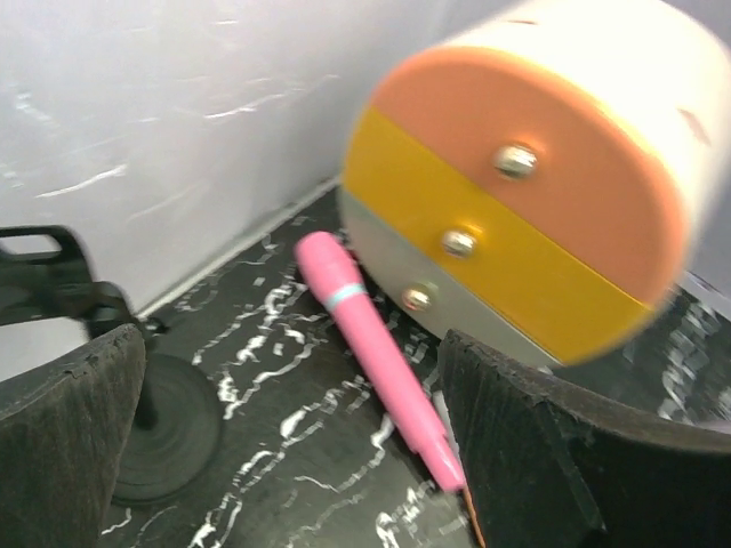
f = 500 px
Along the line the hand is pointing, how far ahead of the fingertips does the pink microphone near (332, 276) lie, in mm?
The gripper's remaining advance to be level with the pink microphone near (332, 276) is 191mm.
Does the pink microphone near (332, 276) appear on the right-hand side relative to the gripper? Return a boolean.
True
